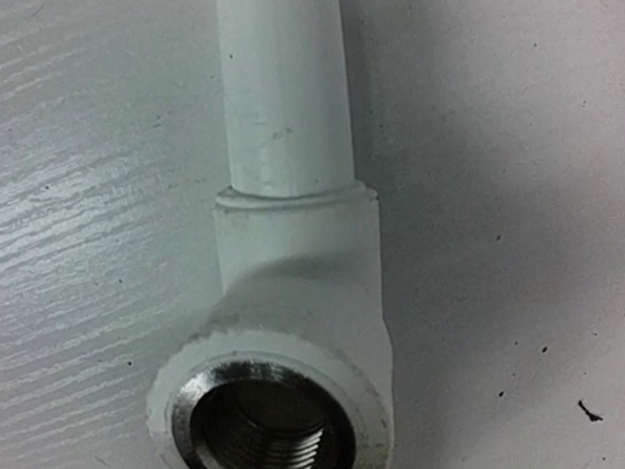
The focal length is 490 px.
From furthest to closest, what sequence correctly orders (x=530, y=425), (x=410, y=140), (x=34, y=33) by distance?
(x=530, y=425), (x=410, y=140), (x=34, y=33)

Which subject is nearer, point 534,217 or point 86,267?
point 86,267

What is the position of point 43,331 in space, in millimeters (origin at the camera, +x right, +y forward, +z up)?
(-67, 110, -25)

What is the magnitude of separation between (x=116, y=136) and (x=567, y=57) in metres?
0.131

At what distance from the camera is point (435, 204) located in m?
0.129

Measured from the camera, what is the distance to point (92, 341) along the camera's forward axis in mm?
113

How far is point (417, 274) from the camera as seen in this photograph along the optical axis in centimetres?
13.1

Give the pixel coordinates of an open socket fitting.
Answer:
(296, 284)

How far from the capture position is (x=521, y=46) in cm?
12.7

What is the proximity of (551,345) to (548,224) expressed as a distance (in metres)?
0.042

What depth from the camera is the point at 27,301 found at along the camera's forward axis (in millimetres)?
108

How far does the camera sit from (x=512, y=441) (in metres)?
0.153

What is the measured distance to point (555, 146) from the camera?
13.6 cm

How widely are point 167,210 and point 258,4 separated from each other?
52 mm

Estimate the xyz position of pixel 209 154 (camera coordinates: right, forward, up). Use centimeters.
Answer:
(-2.4, 11.2, 1.9)

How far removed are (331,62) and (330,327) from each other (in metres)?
0.063

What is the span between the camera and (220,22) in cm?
10.6

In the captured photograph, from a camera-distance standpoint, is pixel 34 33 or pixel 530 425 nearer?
pixel 34 33
